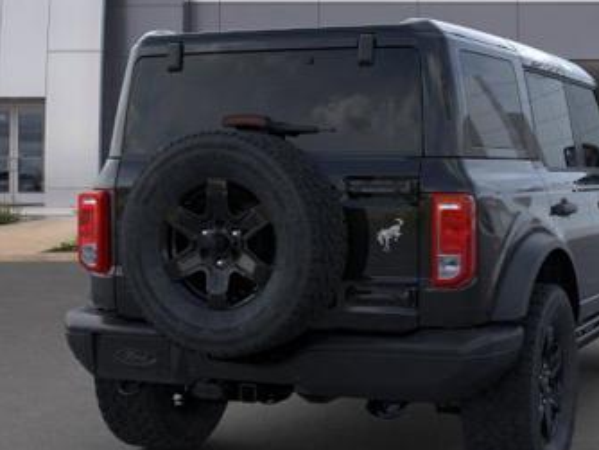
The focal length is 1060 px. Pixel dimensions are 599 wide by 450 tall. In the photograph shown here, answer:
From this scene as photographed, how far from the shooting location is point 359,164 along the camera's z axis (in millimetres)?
4054

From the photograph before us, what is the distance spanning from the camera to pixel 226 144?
3.92 m

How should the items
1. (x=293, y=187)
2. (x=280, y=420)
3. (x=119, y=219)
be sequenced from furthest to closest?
(x=280, y=420), (x=119, y=219), (x=293, y=187)

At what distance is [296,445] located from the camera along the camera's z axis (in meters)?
5.26

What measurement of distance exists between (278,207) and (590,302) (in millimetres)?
2160

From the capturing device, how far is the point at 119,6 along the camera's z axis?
26743mm

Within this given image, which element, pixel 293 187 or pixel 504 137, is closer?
pixel 293 187

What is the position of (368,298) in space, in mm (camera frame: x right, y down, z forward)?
(262, 278, 4023)

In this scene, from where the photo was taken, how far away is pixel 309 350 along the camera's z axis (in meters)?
3.99

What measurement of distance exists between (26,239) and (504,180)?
45.8 feet

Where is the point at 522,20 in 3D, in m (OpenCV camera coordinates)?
(5.60, -5.13, 26.02)

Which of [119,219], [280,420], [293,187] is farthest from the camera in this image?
[280,420]

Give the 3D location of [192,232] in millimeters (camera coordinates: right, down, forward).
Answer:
(-396, 25, 4009)

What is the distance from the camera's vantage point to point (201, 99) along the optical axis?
4529 millimetres

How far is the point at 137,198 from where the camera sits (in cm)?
408

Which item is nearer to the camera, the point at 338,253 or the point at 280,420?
the point at 338,253

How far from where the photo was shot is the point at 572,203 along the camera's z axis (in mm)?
5060

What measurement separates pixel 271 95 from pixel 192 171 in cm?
61

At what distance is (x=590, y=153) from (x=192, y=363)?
9.11 ft

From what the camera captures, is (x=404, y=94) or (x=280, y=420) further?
(x=280, y=420)

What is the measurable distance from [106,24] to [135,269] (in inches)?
924

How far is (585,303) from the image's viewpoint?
5.14 meters

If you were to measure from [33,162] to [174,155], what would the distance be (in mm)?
25152
